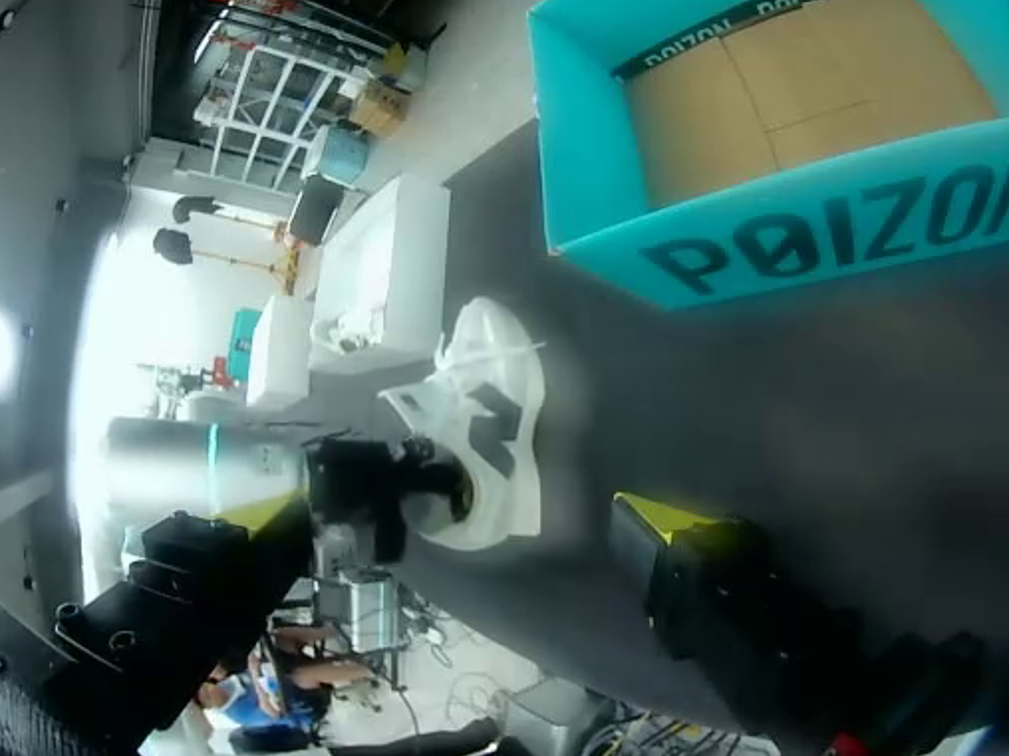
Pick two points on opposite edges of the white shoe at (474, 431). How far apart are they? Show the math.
Actual span ≈ 23.0 cm
Edge pixels: (452, 339), (501, 541)
Span in the image = √((501 - 452)² + (541 - 339)²) = 208 px
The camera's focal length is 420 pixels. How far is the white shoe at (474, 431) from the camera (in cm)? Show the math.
Depth = focal length · actual span / span in the image = 420 · 23.0 / 208 = 46.4 cm
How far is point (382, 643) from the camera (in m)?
1.79
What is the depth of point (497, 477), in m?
0.42
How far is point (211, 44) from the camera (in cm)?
336.4
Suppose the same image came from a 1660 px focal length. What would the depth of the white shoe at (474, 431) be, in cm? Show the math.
Depth = focal length · actual span / span in the image = 1660 · 23.0 / 208 = 183.6 cm
